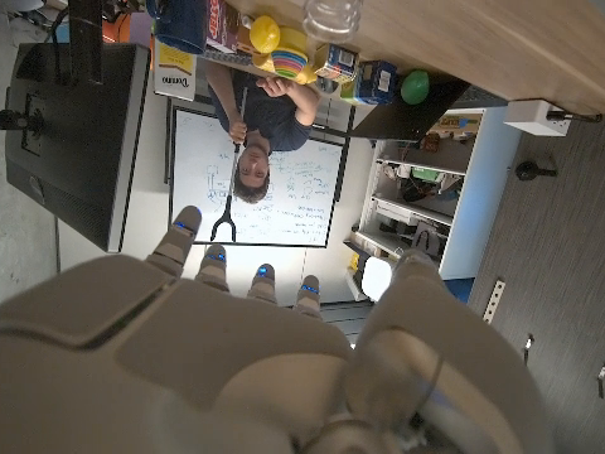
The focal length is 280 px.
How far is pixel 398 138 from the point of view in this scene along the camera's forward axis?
2.240 feet

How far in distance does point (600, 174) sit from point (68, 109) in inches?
75.33

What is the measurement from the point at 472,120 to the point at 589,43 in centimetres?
160.5

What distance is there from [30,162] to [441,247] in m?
2.201

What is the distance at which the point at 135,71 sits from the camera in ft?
1.751

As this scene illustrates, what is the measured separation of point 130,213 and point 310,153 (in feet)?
4.237

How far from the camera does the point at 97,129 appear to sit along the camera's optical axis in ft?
1.882

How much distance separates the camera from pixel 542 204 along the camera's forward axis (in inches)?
54.70

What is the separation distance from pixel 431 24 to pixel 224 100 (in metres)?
1.072

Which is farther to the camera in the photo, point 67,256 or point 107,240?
point 67,256

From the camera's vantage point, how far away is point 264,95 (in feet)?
4.395

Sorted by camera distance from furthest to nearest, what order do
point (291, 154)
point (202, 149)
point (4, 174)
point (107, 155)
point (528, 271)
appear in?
point (291, 154)
point (202, 149)
point (528, 271)
point (4, 174)
point (107, 155)

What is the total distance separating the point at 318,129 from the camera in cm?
202.5

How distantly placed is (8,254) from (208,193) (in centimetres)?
93.3

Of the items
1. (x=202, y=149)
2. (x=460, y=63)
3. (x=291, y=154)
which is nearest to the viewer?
(x=460, y=63)

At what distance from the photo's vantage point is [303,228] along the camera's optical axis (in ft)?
7.111

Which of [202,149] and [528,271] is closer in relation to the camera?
[528,271]

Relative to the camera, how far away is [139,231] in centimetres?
201.0

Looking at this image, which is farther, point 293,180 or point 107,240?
point 293,180

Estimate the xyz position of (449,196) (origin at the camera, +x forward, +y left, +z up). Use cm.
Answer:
(205.5, -111.6, 21.5)

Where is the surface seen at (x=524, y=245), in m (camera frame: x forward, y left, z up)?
(1.468, -1.230, -0.094)

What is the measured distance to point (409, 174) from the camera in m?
2.190

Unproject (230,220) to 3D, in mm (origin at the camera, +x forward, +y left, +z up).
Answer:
(1327, 334, 29)
